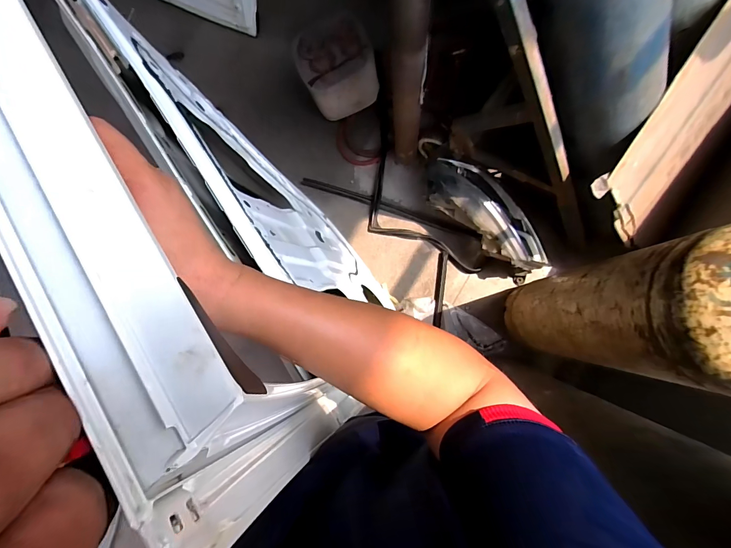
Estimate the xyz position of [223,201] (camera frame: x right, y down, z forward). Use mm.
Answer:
(-246, -125, 584)

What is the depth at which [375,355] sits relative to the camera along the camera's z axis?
26.3 centimetres

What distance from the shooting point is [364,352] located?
262 mm

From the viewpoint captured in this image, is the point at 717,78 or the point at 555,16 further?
the point at 717,78

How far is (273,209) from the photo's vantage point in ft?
2.683

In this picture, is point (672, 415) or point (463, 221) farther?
point (463, 221)

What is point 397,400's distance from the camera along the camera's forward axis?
10.66 inches

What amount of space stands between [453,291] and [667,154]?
29.63 inches

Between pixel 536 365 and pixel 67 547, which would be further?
pixel 536 365

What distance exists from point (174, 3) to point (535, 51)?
1.862m

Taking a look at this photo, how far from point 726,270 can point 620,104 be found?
508 millimetres

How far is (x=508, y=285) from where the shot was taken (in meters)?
1.327

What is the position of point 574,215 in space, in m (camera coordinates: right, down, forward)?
(0.677, -0.187, 1.092)

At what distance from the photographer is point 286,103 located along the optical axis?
62.70 inches

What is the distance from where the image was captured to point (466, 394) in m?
0.269

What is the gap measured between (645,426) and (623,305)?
20.3 centimetres

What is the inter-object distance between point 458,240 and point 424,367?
115.8 centimetres

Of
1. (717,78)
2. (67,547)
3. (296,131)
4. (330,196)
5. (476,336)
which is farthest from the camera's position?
(296,131)

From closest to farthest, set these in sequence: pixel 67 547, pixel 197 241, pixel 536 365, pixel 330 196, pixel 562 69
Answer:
1. pixel 67 547
2. pixel 197 241
3. pixel 562 69
4. pixel 536 365
5. pixel 330 196

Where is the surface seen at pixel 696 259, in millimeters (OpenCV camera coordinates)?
(458, -20, 468)

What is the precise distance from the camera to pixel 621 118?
2.609 ft

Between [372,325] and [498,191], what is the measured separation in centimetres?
111.7

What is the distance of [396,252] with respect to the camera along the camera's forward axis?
1.406m
